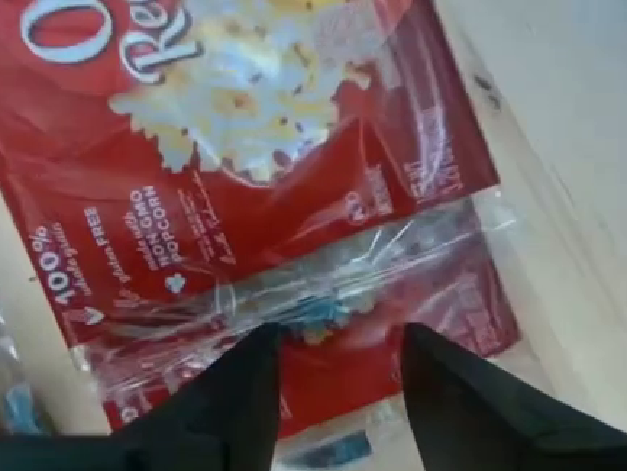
**Question:** Work out how far left or right the red butter popcorn bag @ x=213, y=132 is from the claw. I need it in cm. Number only. Count right as positive.
**Answer:** -2.7

**Question:** Seen from my wrist camera, is the red butter popcorn bag @ x=213, y=132 above or below my line, and how far? I need it in cm. Number only. Positive means down.
**Answer:** -4.8

